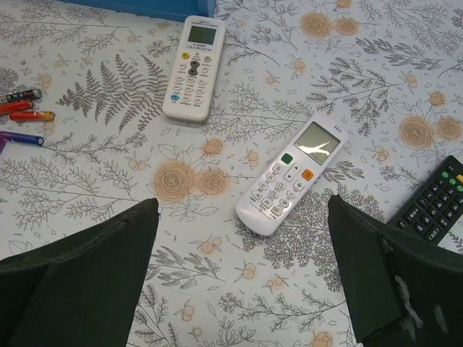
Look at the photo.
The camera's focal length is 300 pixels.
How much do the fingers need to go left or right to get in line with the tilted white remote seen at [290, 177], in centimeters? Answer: right by 4.5
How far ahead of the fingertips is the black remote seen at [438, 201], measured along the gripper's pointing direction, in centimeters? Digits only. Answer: 8.8
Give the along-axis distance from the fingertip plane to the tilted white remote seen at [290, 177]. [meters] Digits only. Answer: 0.104
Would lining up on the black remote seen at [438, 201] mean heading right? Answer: Yes.
